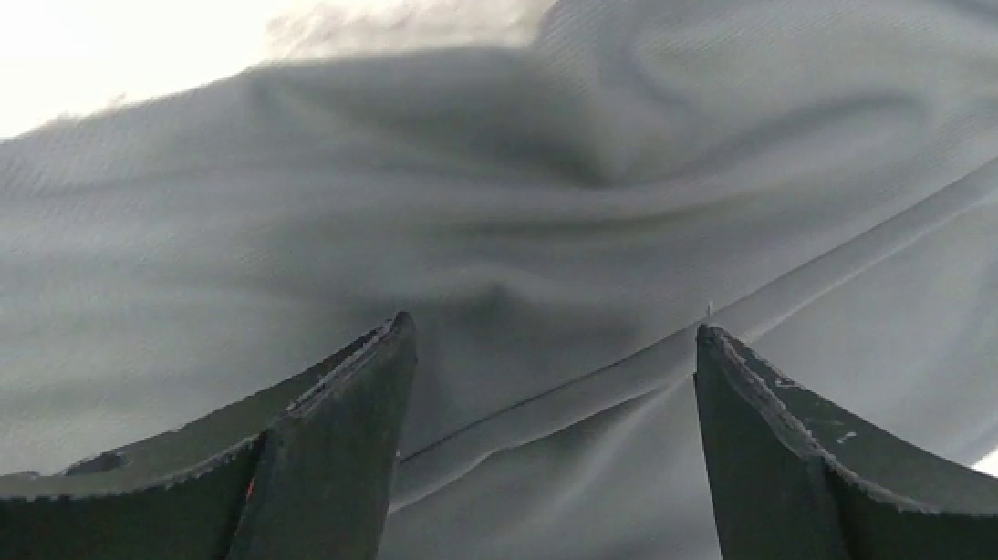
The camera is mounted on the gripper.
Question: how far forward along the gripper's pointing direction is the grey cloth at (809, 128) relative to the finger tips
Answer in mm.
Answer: 68 mm

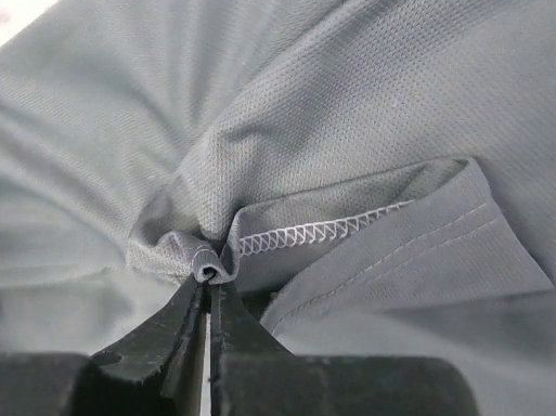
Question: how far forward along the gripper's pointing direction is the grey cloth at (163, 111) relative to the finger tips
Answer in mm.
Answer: 59 mm

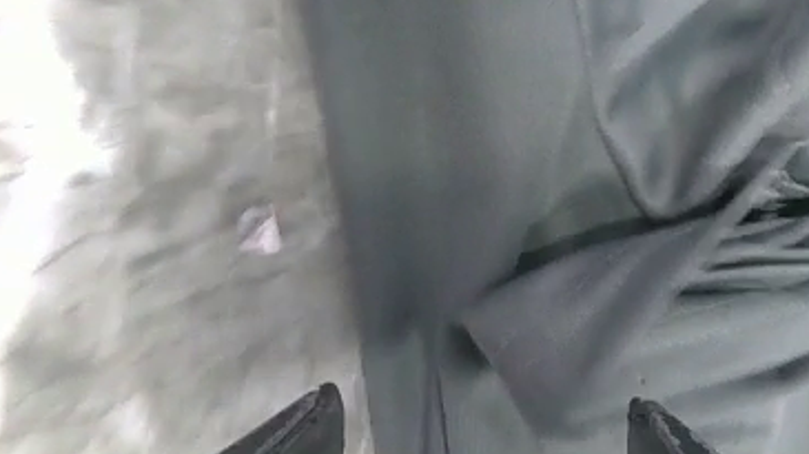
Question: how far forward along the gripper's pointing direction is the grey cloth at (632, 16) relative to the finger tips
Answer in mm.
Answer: 120 mm

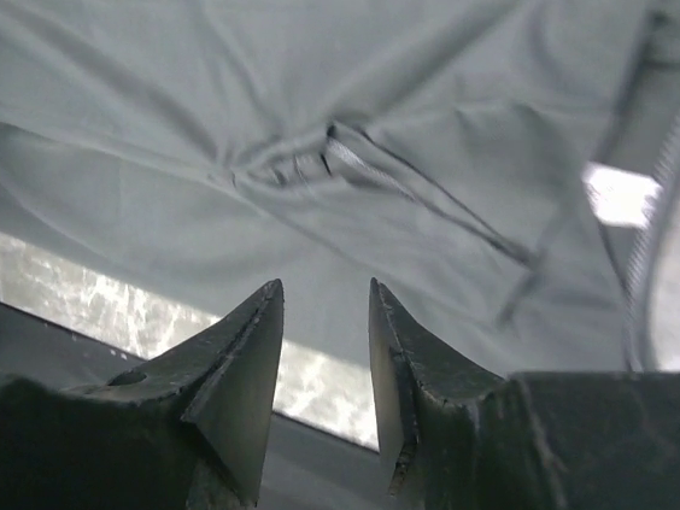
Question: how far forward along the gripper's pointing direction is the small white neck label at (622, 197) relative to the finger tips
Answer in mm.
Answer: 65 mm

